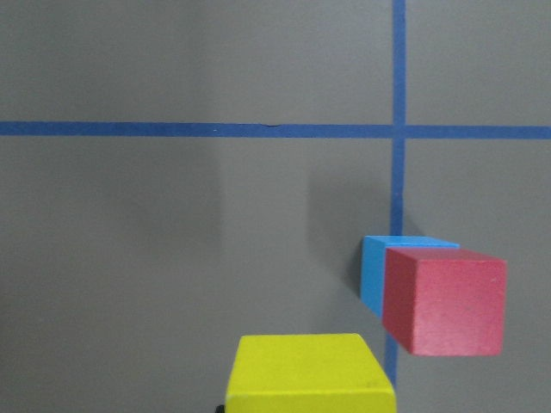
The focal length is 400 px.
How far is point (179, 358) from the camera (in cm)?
29.9
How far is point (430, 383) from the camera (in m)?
0.314
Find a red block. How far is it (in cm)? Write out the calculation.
Pixel: (444, 292)
Edge pixels: (384, 299), (503, 304)
Size in the image = √((503 - 384)² + (304 - 299)²) = 119 px
True size ≈ 6.5 cm
Depth = focal length · true size / size in the image = 400 · 6.5 / 119 = 21.8 cm
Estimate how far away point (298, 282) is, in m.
0.303
